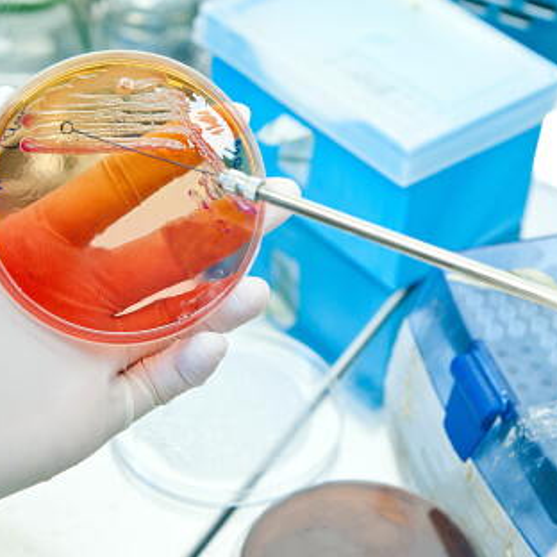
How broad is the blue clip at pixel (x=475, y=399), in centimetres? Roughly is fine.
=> 2 cm
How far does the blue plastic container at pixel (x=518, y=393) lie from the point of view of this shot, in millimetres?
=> 561 mm
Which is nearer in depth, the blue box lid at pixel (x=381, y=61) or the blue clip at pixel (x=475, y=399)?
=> the blue clip
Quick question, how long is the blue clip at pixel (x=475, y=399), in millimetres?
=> 38 mm
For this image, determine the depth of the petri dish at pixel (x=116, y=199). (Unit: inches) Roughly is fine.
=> 21 in
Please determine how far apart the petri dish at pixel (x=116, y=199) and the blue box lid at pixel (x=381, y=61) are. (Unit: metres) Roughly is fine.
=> 0.17 m
